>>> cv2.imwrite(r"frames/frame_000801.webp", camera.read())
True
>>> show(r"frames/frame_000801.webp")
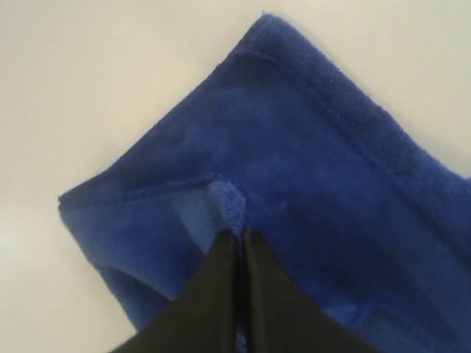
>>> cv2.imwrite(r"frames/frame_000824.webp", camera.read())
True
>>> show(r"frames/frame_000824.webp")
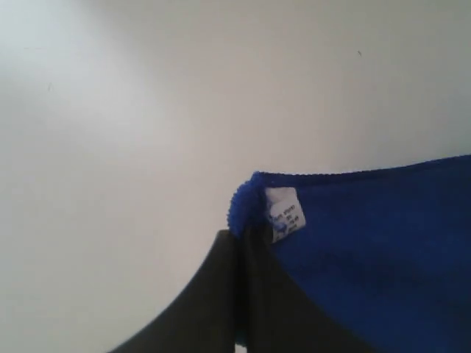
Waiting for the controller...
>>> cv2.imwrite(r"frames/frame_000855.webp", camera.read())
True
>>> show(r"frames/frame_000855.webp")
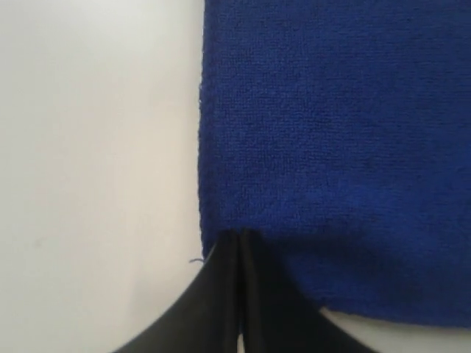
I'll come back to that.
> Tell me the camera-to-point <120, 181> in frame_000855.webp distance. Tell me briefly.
13.5 cm.
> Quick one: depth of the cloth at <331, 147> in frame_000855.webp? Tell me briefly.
I'd say 12.2 cm.
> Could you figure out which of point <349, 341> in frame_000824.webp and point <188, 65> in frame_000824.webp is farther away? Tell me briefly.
Farther: point <188, 65> in frame_000824.webp
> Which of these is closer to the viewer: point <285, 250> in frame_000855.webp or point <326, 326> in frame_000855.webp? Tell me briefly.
Point <326, 326> in frame_000855.webp sits closer.
